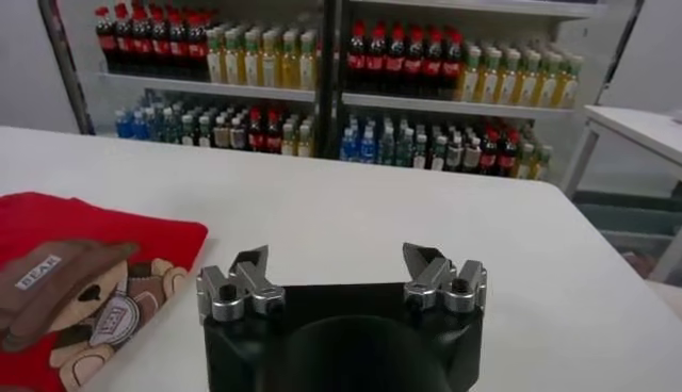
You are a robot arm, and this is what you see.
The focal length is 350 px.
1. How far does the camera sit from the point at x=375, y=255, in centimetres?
About 43.3 centimetres.
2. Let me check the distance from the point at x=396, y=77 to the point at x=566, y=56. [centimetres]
Around 61.5 centimetres.
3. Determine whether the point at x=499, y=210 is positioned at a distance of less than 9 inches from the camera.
no
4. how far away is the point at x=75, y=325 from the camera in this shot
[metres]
Maybe 0.298 metres.
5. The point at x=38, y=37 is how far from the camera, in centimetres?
196.1 centimetres.
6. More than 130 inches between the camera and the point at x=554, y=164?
no
